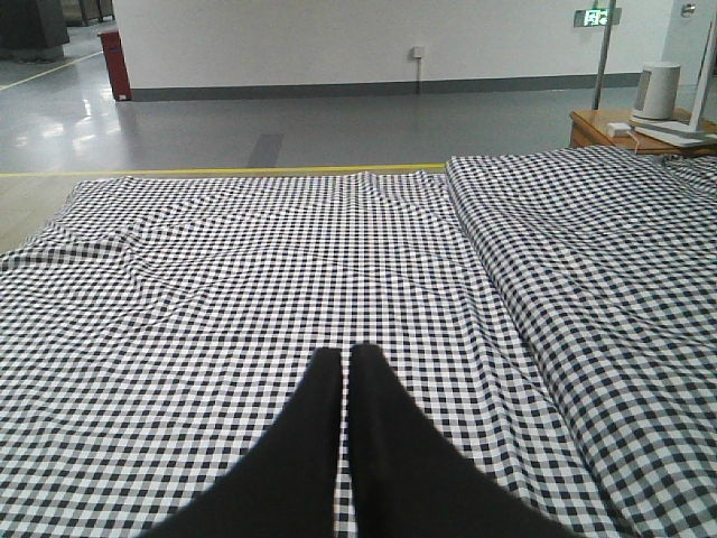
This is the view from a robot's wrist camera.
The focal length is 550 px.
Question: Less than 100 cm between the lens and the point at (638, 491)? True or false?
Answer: True

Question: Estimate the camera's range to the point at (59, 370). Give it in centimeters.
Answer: The depth is 81.8 cm.

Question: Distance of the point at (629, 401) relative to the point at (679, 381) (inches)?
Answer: approx 2.7 in

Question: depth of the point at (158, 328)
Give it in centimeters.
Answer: Its depth is about 90.4 cm.

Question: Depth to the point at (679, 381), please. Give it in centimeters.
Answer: Estimated at 63.2 cm.

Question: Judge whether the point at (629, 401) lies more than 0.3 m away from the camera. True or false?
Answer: True

